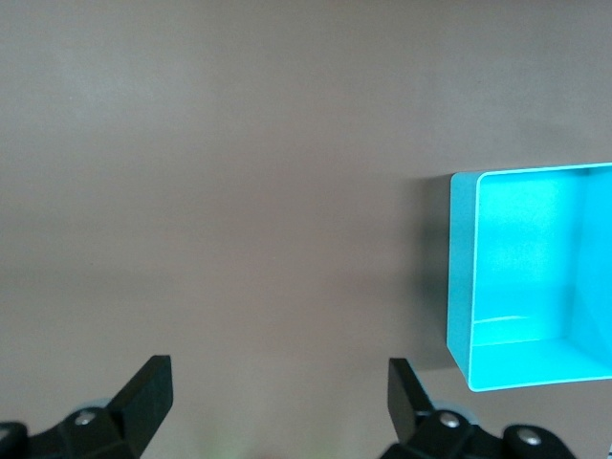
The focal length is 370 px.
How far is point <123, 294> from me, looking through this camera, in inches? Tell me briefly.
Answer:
About 22.9 in from the camera.
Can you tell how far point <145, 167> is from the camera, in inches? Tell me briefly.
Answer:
Around 21.2 in.
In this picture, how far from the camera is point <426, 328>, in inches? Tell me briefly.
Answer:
It's about 24.6 in away.
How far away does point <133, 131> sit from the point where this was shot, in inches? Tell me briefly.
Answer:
20.7 in from the camera.
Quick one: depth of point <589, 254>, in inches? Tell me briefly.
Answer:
I'd estimate 23.2 in.
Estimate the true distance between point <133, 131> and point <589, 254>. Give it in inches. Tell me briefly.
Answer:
Estimated: 28.6 in.
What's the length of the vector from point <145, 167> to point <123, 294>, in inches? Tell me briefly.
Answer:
The distance is about 8.1 in.
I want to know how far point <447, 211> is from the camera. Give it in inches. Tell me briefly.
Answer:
Close to 22.8 in.
